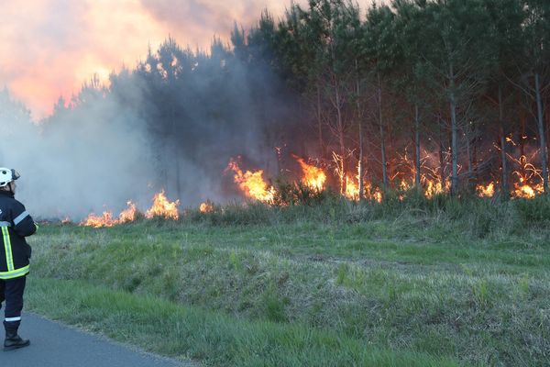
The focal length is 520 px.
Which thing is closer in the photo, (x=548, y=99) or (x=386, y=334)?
(x=386, y=334)

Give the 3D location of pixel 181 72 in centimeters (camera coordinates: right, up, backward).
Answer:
(-628, 746, -3494)

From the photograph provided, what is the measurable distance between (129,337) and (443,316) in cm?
340

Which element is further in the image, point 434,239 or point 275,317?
point 434,239

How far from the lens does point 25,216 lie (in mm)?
5574

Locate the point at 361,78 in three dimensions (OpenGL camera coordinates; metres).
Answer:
(4.25, 5.14, -25.36)

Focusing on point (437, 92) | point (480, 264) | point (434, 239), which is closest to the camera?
point (480, 264)

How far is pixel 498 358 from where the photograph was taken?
4.81 m

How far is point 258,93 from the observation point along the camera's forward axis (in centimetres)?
3488

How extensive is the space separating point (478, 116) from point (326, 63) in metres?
7.68

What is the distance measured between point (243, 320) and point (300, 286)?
132 centimetres

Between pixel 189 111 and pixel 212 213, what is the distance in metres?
18.3

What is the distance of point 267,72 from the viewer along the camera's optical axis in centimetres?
3394

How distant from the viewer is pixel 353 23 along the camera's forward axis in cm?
2491

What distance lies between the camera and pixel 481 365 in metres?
4.50

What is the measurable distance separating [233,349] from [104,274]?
6.21m

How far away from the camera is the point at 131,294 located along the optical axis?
8227 mm

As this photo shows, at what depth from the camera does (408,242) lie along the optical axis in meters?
11.8

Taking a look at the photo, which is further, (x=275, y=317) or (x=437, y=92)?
(x=437, y=92)

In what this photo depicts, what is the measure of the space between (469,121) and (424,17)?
16.4 feet

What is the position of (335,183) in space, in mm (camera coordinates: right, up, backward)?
(3484, 26, -29578)

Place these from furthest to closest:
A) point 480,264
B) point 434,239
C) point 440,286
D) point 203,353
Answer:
point 434,239
point 480,264
point 440,286
point 203,353

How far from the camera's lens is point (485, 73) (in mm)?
19797
